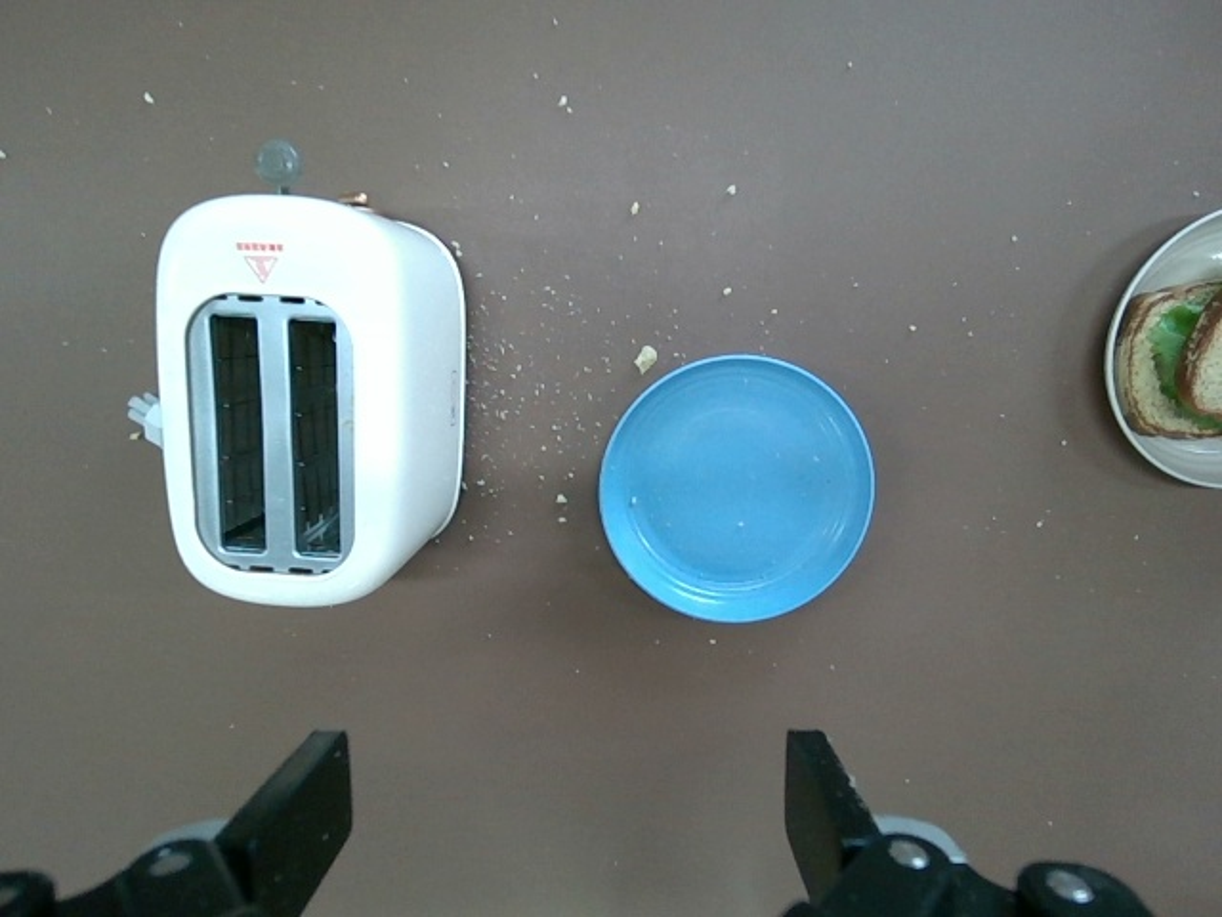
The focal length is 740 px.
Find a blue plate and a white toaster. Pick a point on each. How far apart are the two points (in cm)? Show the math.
Blue plate: at (737, 488), depth ≈ 55.2 cm
White toaster: at (314, 396), depth ≈ 41.2 cm
Offset in the image plane ≈ 26.5 cm
Depth offset = 55.2 - 41.2 = 14.0 cm
Distance = √(offset in the image plane² + depth offset²) = √(26.5² + 14.0²) = 30.0 cm
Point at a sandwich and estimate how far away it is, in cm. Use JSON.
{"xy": [1156, 365], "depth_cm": 50.5}
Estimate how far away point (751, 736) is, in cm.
59.8
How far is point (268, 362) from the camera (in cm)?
38.8
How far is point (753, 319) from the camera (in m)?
0.533
